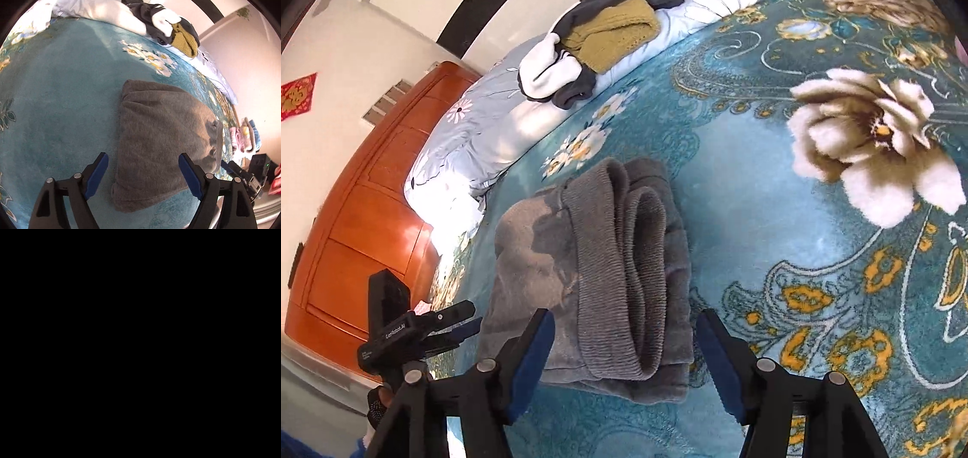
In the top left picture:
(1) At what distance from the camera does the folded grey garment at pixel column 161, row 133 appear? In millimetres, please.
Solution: 147 millimetres
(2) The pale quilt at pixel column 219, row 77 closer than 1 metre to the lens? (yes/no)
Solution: yes
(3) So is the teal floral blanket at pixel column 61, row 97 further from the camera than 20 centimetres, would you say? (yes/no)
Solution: no
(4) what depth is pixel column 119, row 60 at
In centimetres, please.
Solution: 21.5 centimetres
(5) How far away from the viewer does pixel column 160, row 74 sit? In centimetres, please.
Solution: 27.6 centimetres
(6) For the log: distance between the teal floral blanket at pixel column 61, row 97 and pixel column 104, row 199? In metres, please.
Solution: 0.157 metres
